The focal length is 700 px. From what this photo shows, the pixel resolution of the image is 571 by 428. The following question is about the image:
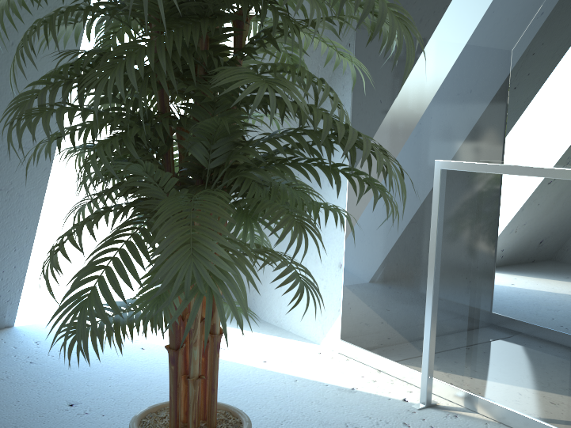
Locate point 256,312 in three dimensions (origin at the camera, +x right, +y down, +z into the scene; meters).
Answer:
(-0.15, 0.50, 3.55)

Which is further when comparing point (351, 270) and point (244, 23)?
point (351, 270)

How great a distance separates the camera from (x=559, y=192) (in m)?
2.16

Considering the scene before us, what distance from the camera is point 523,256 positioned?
2.27 meters

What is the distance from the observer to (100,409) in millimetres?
2314

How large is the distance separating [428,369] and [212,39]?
1471 mm

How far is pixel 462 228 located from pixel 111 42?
1.37 metres

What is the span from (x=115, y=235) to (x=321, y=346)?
1.84m

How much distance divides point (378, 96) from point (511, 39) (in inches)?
24.4

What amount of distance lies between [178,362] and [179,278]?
547mm

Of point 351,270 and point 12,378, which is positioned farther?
point 351,270

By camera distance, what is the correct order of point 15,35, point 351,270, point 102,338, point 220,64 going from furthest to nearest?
point 351,270, point 15,35, point 220,64, point 102,338

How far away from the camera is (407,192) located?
267 cm

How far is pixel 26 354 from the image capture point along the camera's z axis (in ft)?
9.29

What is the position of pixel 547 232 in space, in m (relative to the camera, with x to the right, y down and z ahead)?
(0.81, 0.06, 2.20)

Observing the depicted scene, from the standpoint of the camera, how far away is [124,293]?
3764 millimetres

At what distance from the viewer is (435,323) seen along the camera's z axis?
8.00 ft

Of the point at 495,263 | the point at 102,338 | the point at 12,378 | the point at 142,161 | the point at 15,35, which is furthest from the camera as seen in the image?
the point at 12,378

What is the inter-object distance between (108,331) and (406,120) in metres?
1.58

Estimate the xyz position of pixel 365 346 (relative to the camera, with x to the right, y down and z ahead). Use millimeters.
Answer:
(327, 542, 2892)

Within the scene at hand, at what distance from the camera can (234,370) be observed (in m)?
2.75

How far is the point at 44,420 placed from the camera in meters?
2.21

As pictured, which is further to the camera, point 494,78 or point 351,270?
point 351,270
